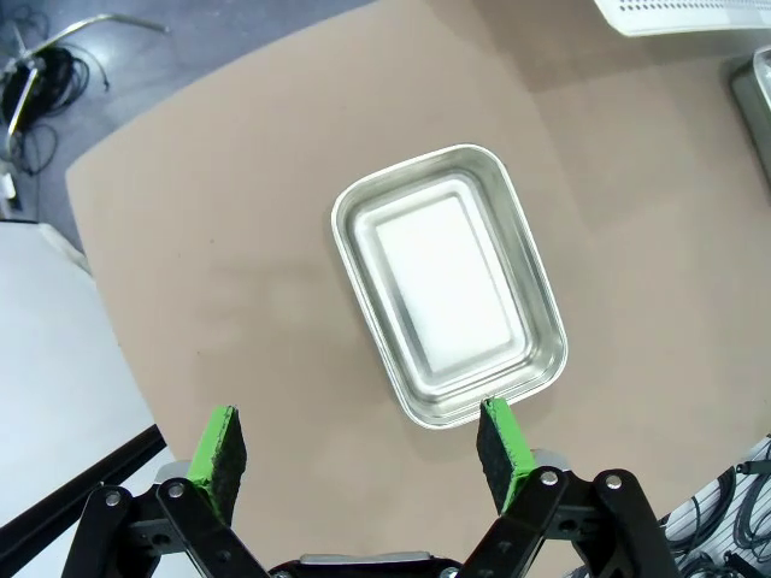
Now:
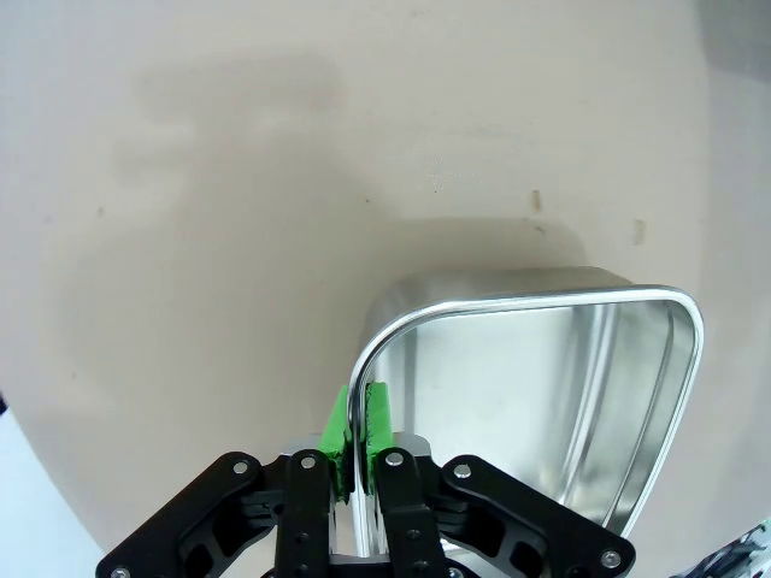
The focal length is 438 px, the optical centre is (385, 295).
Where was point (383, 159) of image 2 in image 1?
[348, 178]
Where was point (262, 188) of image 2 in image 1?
[295, 208]
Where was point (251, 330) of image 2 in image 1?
[304, 286]
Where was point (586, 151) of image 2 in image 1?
[449, 140]
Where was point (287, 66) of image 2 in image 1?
[292, 149]
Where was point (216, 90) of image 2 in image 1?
[262, 168]
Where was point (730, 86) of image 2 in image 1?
[531, 68]
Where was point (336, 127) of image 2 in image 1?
[322, 170]
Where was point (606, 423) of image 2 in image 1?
[528, 281]
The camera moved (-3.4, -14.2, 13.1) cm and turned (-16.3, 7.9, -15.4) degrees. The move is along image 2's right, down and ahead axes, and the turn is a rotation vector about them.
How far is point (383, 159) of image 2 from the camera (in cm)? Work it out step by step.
Same point in image 1: (348, 178)
Lens distortion: small
Without the rotation = (348, 178) rotated by (16.3, -7.9, 15.4) degrees = (333, 11)
Shift in y = 11 - 159 = -148 px
Pixels from centre = 11 - 295 = -284 px
Depth = (focal length * move down - pixels from centre * move ahead) / shift = (438 * (-14.2) - (-284) * 13.1) / (-148) = (-6219.6 - (-3720.4)) / (-148) = -2499.2 / (-148) = 16.9 cm
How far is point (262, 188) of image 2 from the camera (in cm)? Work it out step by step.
Same point in image 1: (295, 208)
Lens distortion: small
Without the rotation = (295, 208) rotated by (16.3, -7.9, 15.4) degrees = (265, 27)
Shift in y = 27 - 188 = -161 px
Pixels from centre = 27 - 295 = -268 px
Depth = (focal length * move down - pixels from centre * move ahead) / shift = (438 * (-14.2) - (-268) * 13.1) / (-161) = (-6219.6 - (-3510.8)) / (-161) = -2708.8 / (-161) = 16.8 cm
